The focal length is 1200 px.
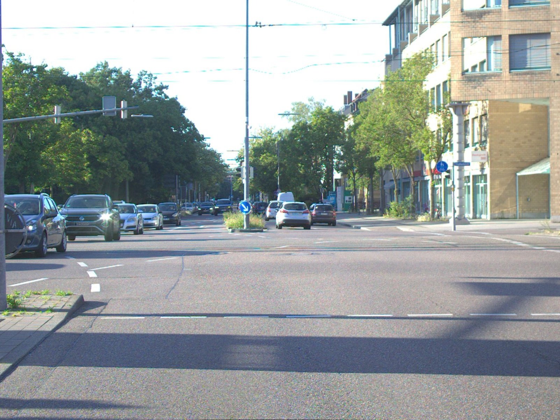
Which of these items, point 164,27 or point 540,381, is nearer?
point 540,381

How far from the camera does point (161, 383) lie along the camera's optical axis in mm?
9229

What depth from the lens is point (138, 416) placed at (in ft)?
26.3

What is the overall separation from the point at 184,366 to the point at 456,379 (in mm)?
2313

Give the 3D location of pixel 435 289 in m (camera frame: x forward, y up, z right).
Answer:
(17.00, -1.12, 2.20)

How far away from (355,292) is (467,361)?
6.11 m

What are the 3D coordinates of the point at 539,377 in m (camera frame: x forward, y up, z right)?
(9.60, -1.33, 2.07)

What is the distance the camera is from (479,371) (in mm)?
9894

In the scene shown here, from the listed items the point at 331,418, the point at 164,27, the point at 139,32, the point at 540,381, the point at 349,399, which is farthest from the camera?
the point at 139,32

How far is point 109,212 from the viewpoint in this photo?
1507 inches

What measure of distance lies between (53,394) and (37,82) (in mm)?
71617

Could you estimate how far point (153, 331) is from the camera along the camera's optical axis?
12629mm

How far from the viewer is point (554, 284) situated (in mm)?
17958

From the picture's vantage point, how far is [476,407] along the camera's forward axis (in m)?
8.27

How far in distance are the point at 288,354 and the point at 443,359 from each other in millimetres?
1384

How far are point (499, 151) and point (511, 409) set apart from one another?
69953 mm

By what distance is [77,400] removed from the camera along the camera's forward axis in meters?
8.63

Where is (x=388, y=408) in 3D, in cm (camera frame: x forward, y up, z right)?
(829, -136, 75)

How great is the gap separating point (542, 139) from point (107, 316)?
216 feet

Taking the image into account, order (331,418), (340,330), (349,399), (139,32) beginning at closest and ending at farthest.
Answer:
1. (331,418)
2. (349,399)
3. (340,330)
4. (139,32)

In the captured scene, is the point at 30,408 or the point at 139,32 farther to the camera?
the point at 139,32

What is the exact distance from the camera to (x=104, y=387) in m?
9.04

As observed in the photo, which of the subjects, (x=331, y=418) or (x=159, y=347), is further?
(x=159, y=347)
